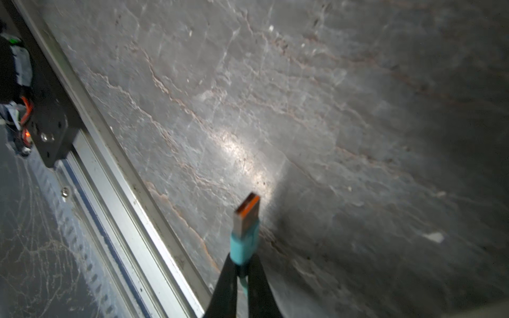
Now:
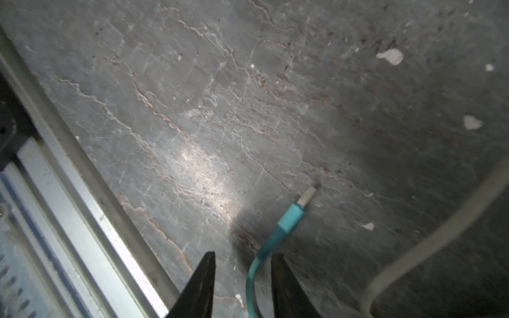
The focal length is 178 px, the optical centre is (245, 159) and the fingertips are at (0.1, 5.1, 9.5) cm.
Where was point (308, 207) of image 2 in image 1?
[343, 205]
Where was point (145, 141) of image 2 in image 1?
[164, 129]
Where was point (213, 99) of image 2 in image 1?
[226, 77]
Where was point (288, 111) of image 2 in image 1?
[317, 82]
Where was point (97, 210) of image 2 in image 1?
[131, 194]
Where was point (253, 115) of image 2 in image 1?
[273, 92]
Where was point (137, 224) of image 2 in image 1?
[163, 210]
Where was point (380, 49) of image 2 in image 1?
out of view
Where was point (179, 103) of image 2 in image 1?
[192, 86]
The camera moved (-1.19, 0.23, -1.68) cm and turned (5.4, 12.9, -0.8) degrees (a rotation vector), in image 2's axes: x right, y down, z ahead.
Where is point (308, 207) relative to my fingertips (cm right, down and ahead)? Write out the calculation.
Match in image 1: (343, 205)
Lens distortion: small, but non-square pixels can throw off triangulation
Estimated depth ~ 10.7 cm
Right of the camera ~ 3.8 cm
Down from the camera ~ 2.7 cm
From the fingertips = (right, down, depth) - fingertips = (3.8, 2.7, 10.7) - (0.1, 5.1, 9.5) = (3.7, -2.4, 1.2) cm
If I closed now, would that point be between the fingertips? no
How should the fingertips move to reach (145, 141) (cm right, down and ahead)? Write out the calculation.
Match in image 1: (164, 129)
Lens distortion: small
With the camera's turn undone = (164, 129) rotated by (-5.4, -12.9, 0.8) degrees = (111, 141)
Parallax in x = 111 - 145 = -34 px
Pixels from centre = 111 - 245 = -134 px
Depth = (focal length * move right - pixels from centre * move ahead) / parallax = (178 * (-1.19) - (-134) * (-1.68)) / (-34) = (-211.82 - 225.12) / (-34) = -436.94 / (-34) = 12.9 cm
Right of the camera = (x - centre x) * depth / focal length = (145 - 245) * 12.9 / 178 = -7.2 cm
Down from the camera = (y - centre y) * depth / focal length = (141 - 159) * 12.9 / 178 = -1.3 cm
From the fingertips = (right, down, depth) - fingertips = (-7.2, -1.3, 12.9) - (0.1, 5.1, 9.5) = (-7.3, -6.4, 3.4) cm
If I closed now, would that point be between the fingertips? no
